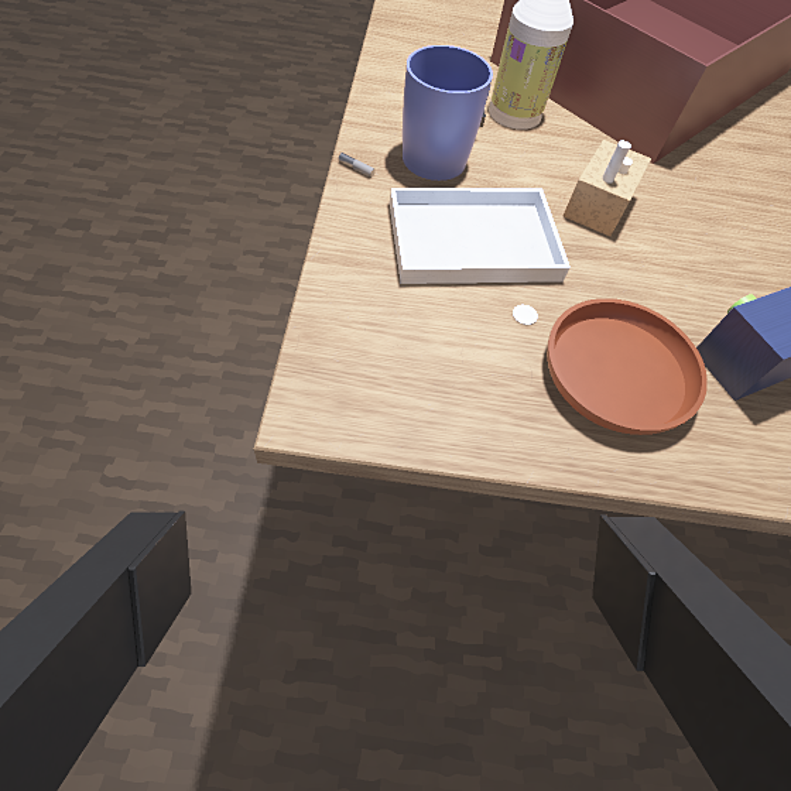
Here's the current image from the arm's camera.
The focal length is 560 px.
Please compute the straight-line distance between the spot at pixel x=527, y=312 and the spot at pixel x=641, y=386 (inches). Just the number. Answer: 4.9
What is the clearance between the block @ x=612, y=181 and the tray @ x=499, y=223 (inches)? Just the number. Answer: 1.0
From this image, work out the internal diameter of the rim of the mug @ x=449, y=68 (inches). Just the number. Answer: 3.2
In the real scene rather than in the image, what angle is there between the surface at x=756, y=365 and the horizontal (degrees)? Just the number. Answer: 90
